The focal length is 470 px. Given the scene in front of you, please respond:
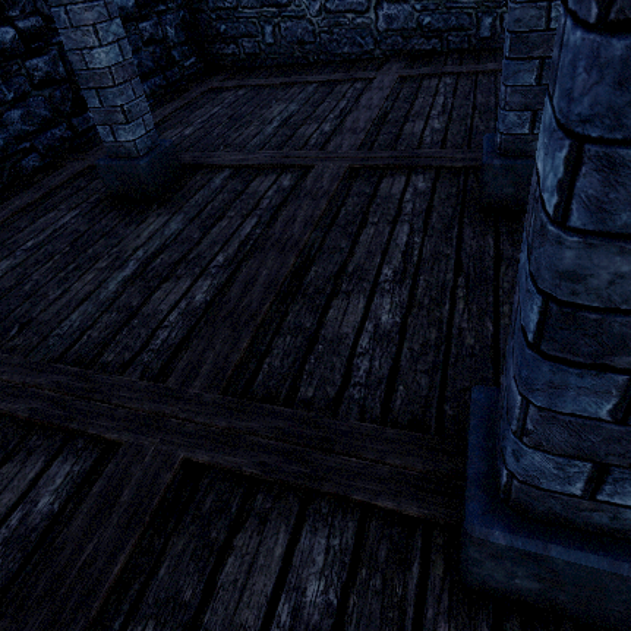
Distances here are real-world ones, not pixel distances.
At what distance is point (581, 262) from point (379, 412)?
145 centimetres

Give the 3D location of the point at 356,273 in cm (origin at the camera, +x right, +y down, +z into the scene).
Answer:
(25, -28, 296)

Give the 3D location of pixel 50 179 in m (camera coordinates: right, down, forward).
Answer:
(-2.87, -1.48, 4.81)

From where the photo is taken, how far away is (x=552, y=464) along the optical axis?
1.20 meters

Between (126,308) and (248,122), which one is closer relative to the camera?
(126,308)

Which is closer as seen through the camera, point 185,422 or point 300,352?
point 185,422

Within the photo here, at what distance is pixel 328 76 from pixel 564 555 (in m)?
6.79

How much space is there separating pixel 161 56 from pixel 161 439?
6.83 meters

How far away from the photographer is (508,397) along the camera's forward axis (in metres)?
1.24

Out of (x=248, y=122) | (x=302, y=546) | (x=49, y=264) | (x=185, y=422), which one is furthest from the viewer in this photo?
(x=248, y=122)

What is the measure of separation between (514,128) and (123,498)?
9.82ft

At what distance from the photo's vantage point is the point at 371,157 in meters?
4.22

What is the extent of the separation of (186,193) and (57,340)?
1.91 metres

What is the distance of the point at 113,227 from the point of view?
3.85 metres

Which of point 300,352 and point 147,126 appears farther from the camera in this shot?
point 147,126

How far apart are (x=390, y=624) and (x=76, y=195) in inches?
175

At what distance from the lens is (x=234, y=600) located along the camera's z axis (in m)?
1.67

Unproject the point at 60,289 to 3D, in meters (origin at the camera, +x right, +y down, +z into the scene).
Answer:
(-1.80, -0.20, 3.22)

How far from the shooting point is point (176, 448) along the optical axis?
2.10m

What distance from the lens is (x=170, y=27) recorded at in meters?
6.93

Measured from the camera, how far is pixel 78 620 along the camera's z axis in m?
1.65

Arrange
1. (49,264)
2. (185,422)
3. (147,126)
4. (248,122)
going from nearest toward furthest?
1. (185,422)
2. (49,264)
3. (147,126)
4. (248,122)

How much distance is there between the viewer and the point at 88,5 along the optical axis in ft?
10.5
